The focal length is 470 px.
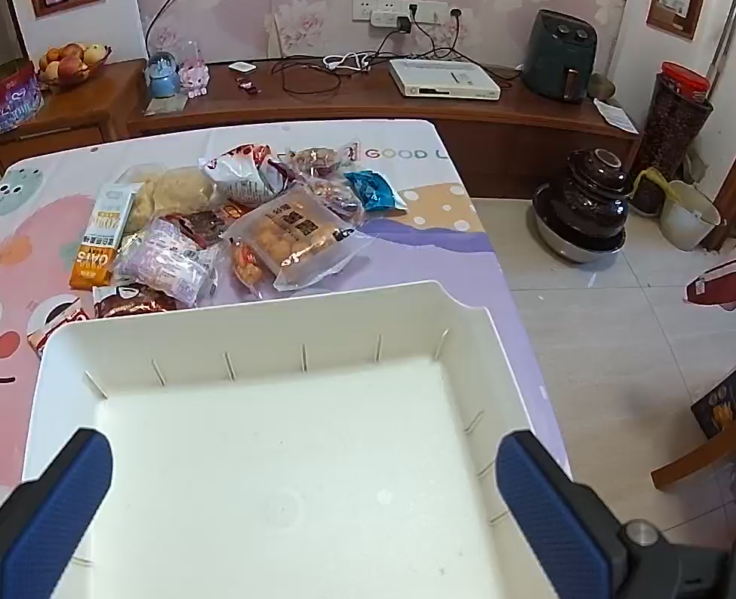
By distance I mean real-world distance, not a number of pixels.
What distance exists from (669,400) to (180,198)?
4.430 feet

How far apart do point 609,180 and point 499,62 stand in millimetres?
661

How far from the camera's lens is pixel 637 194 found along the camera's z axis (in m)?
1.591

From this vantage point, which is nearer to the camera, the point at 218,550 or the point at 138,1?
the point at 218,550

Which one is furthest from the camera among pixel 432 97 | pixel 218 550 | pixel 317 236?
pixel 432 97

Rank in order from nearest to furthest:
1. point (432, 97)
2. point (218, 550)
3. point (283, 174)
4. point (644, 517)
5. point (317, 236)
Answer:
point (218, 550) → point (317, 236) → point (283, 174) → point (644, 517) → point (432, 97)

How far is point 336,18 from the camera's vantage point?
138.6 centimetres

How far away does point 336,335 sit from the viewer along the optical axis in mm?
343

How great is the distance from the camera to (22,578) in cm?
5.5

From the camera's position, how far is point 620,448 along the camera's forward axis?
1.036 meters

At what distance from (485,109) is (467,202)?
3.144ft

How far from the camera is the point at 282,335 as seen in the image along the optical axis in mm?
331

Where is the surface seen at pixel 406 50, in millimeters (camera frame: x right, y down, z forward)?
(164, -890, 1493)

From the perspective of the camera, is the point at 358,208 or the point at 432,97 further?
the point at 432,97

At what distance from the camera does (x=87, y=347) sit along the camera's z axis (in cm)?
29.6

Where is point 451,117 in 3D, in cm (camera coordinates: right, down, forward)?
(26.4, -54.6, 131.0)

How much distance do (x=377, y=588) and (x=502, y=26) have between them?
1749 mm

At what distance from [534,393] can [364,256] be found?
20.8 cm

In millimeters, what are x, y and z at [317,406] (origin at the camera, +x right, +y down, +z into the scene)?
(-38, 84, 351)

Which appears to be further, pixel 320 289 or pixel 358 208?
pixel 358 208

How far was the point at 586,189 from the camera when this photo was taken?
1.295m

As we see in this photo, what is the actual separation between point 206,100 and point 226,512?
4.263 ft

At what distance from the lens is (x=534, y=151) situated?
143.9 cm
